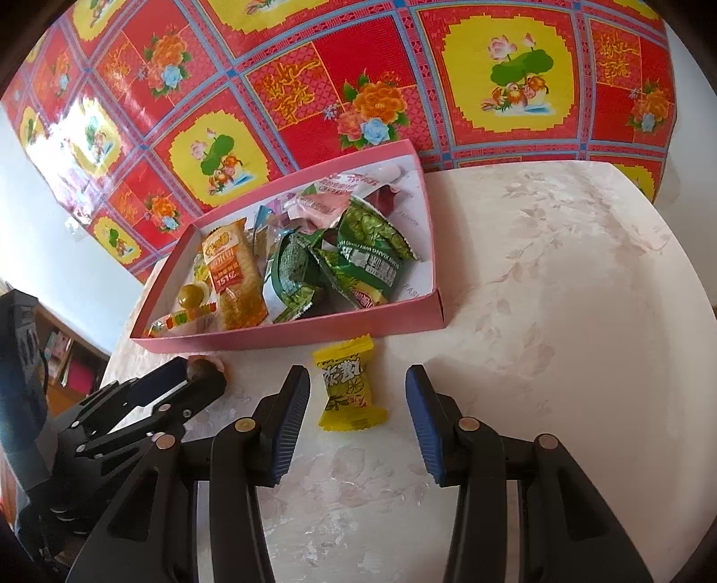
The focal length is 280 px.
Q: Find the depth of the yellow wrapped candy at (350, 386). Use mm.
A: 129 millimeters.
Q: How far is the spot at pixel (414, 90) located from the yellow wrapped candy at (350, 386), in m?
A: Close to 0.219 meters.
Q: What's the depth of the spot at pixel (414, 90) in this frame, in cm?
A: 17.0 centimeters, roughly.
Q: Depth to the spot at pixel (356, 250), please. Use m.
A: Around 0.145 meters.
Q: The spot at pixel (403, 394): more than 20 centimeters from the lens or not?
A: nope
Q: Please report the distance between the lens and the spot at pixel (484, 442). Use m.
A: Somewhere near 0.066 meters.
